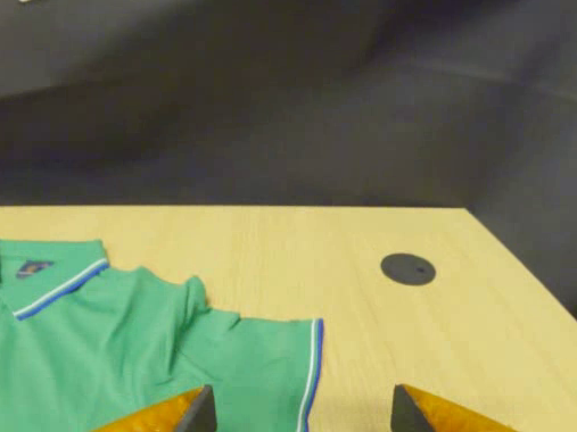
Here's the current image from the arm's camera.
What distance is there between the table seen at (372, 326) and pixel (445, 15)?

About 37 cm

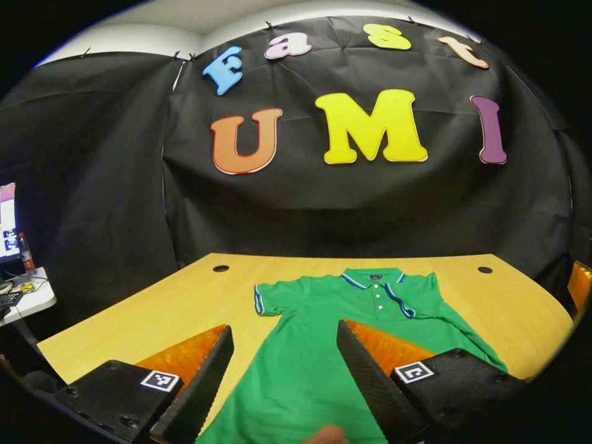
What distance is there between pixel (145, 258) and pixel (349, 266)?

About 83 cm

